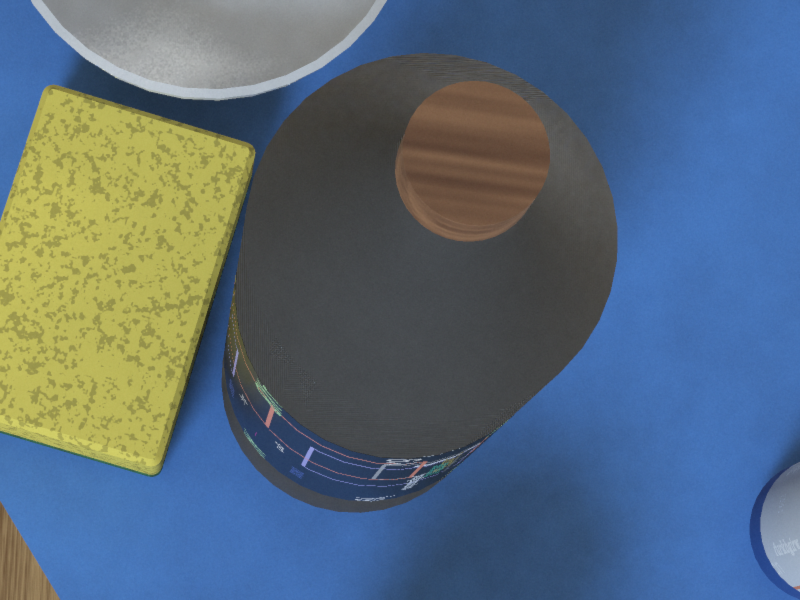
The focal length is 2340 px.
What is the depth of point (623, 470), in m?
0.78
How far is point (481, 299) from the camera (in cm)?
50.8
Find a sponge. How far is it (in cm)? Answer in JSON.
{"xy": [111, 274], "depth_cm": 74.1}
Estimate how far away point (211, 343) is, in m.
0.77
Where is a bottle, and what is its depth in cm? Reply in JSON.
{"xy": [409, 276], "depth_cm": 50.3}
